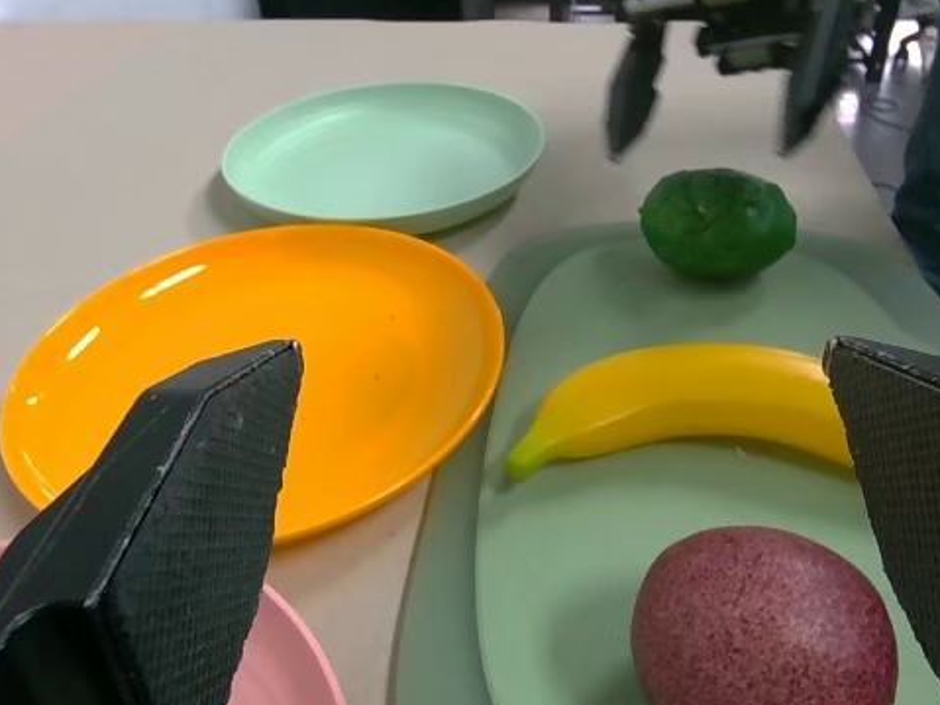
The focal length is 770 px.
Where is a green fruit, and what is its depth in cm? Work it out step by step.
Position in the image: (715, 224)
Endpoints: (642, 224), (795, 224)
Apparent size = 795 - 642 = 153 px
True size ~ 7.0 cm
Depth = focal length * true size / apparent size = 770 * 7.0 / 153 = 35.2 cm
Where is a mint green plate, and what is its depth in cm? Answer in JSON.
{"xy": [418, 158], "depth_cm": 49.2}
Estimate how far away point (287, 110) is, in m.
0.53
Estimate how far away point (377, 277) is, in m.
0.37
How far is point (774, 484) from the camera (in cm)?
25.8
